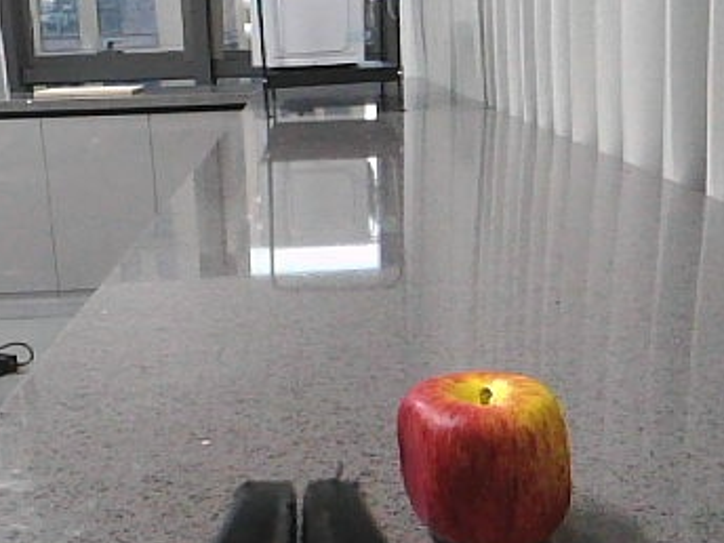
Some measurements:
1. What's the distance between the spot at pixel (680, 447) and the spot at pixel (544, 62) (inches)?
Approximately 60.0 inches
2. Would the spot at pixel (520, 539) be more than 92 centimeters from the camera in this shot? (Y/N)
N
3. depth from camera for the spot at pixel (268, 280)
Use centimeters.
Approximately 91.3 centimeters
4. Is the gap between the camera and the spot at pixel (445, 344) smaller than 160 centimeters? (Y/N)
Y
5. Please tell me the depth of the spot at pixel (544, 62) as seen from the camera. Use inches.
Approximately 77.2 inches
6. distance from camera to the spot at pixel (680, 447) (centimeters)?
Approximately 52.5 centimeters
